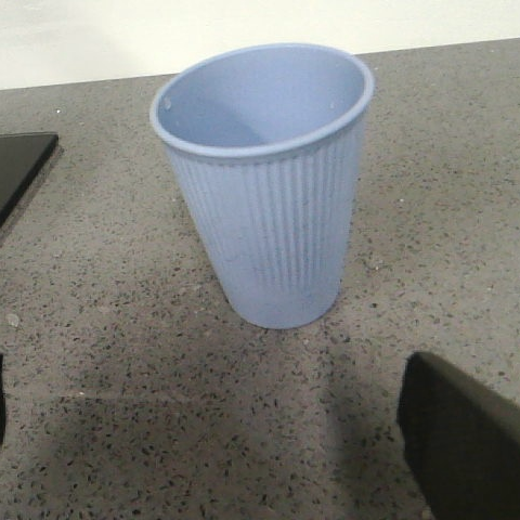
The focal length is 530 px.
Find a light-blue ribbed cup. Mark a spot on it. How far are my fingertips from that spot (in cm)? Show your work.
Where the fingertips would meet: pixel (212, 392), depth ≈ 11.7 cm
Light-blue ribbed cup: pixel (260, 125), depth ≈ 24.2 cm
Ahead = object depth − fingertip depth = 24.2 − 11.7 = 12.5 cm
Right of the fingertips ≈ 2.2 cm
Down from the fingertips ≈ -8.8 cm
Distance = √(ahead² + right² + down²) = √(12.5² + 2.2² + (-8.8)²) = 15.4 cm
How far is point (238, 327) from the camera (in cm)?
25.3
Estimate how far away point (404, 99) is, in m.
0.379
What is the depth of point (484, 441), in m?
0.087
